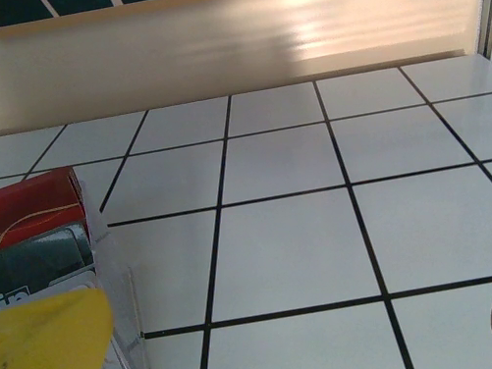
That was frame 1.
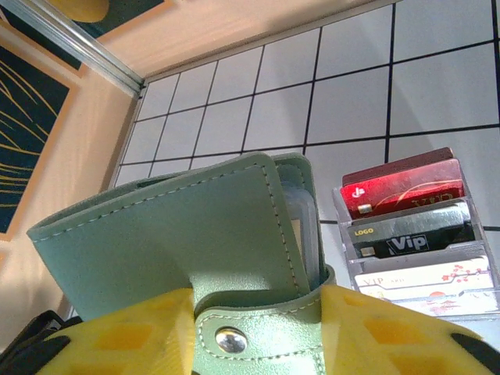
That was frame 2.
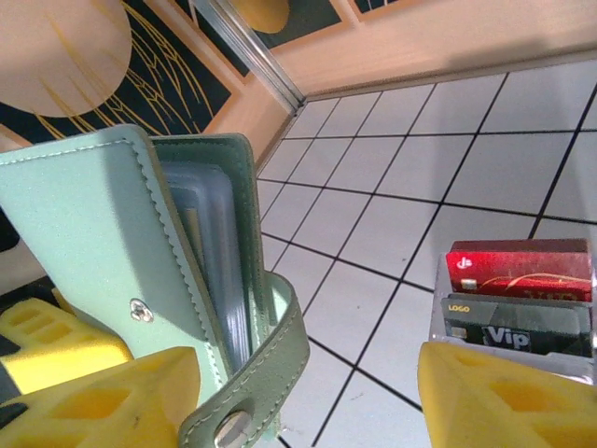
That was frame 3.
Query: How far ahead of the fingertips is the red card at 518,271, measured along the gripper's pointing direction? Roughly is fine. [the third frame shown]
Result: Roughly 146 mm.
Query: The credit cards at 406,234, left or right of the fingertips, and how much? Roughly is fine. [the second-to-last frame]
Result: Right by 127 mm.
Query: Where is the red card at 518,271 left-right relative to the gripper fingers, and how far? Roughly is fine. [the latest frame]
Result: Right by 149 mm.
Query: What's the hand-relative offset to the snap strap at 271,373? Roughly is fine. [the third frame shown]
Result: Left by 9 mm / down by 4 mm / forward by 0 mm.
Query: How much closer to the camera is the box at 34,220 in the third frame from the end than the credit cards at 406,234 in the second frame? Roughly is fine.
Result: 38 mm.
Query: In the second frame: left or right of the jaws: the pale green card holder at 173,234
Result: Left.
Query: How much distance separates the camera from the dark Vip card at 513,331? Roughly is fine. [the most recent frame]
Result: Roughly 253 mm.
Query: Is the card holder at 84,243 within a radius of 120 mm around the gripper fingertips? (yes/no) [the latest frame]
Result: Yes.
